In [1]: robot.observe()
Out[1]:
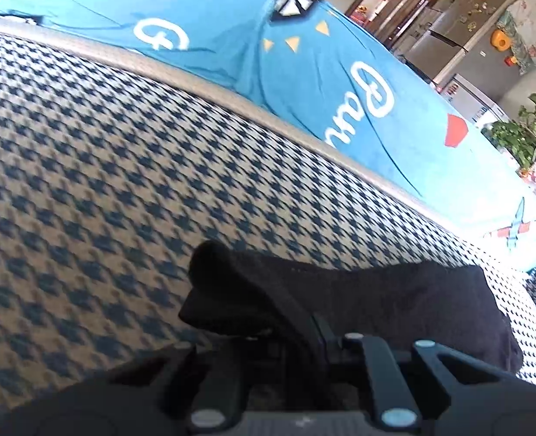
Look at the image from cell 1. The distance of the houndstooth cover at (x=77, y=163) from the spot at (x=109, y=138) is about 42 millimeters.
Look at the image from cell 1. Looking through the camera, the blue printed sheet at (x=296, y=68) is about 393 millimeters away.
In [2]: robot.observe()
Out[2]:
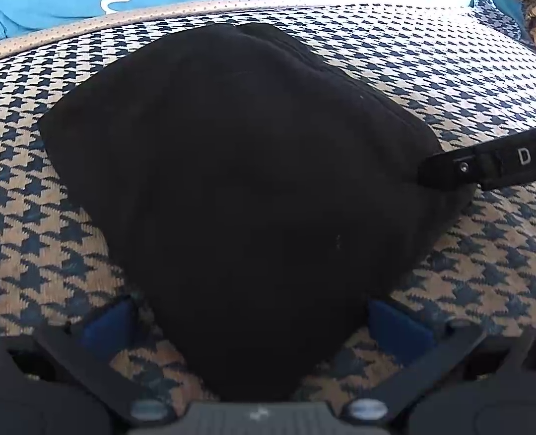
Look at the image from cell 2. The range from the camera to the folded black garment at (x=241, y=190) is 165 millimeters.
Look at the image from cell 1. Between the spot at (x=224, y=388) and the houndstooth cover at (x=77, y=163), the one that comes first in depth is the spot at (x=224, y=388).
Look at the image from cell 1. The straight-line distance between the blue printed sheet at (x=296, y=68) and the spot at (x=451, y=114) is 269 millimeters.
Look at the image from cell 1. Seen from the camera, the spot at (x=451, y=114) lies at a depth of 452 millimeters.
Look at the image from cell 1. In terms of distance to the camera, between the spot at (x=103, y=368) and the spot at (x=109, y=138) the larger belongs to the spot at (x=109, y=138).
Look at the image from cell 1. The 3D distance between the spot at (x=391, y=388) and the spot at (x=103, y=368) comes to 155 millimeters.
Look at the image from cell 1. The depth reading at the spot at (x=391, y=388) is 63 millimeters.
